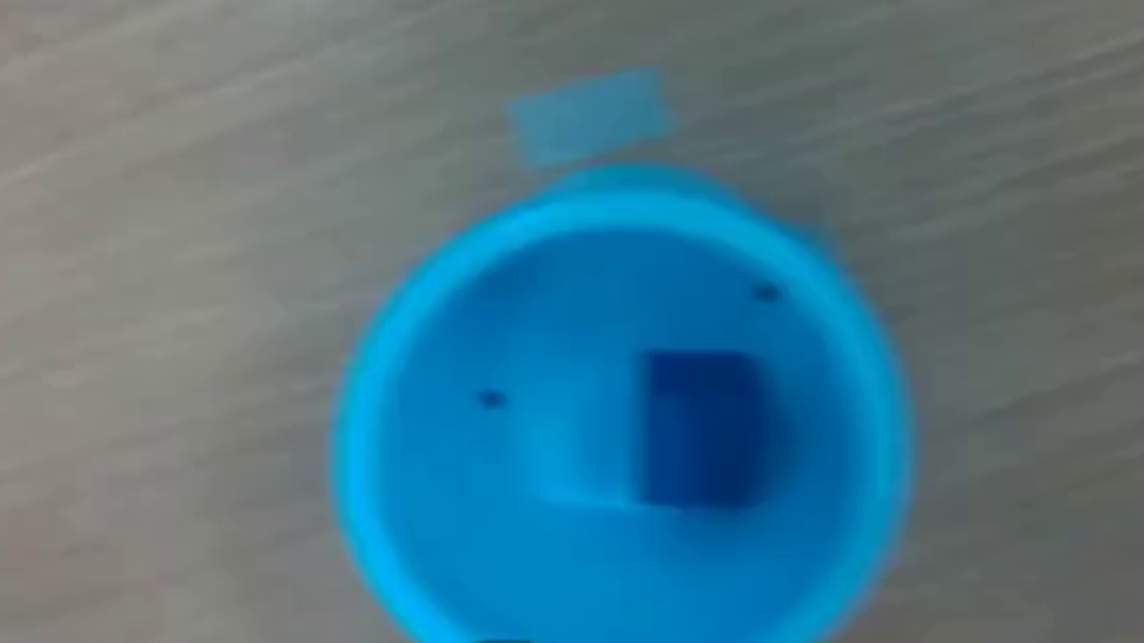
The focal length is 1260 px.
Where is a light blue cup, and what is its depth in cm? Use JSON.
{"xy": [623, 449], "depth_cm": 29.3}
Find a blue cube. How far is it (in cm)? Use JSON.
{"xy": [702, 431], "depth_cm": 26.8}
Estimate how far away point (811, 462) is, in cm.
26.1
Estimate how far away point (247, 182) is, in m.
0.285
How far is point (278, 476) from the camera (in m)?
0.304
